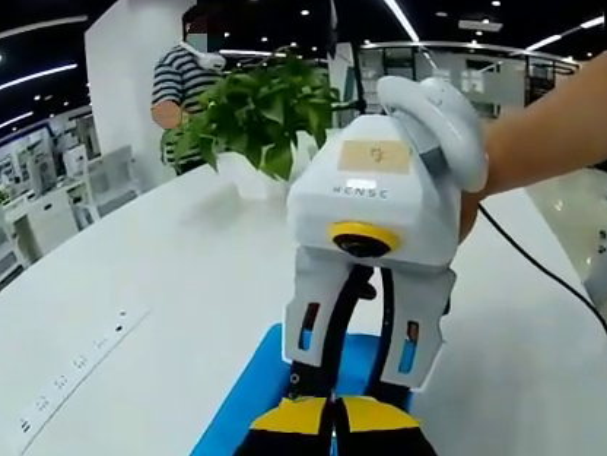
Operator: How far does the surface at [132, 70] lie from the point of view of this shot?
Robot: ~246 cm.
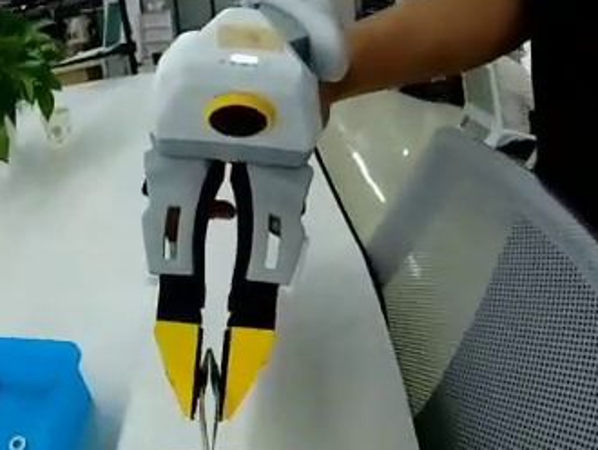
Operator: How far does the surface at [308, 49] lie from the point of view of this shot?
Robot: ~15 cm.
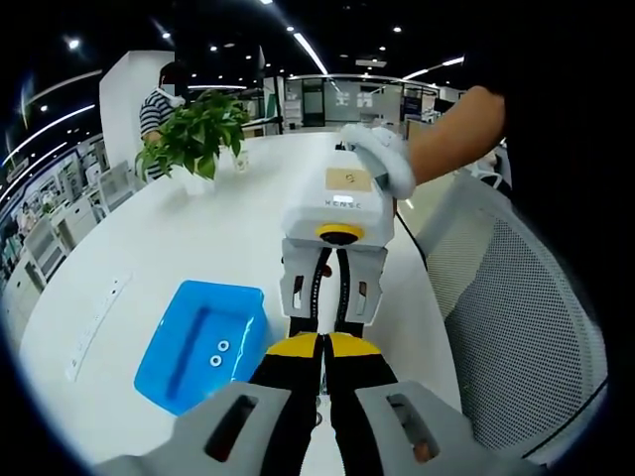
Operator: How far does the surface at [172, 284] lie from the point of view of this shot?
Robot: ~30 cm.
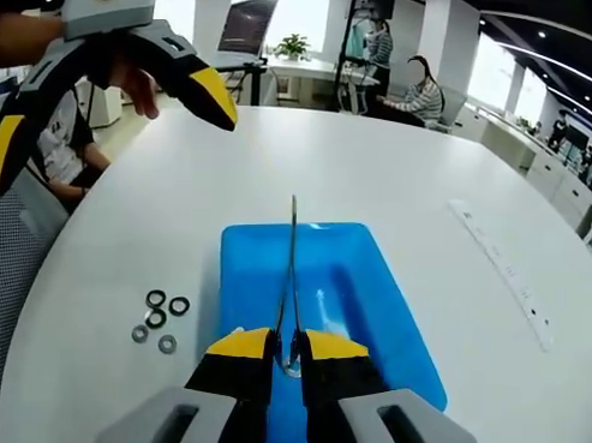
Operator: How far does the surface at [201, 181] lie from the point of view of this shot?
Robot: ~33 cm.
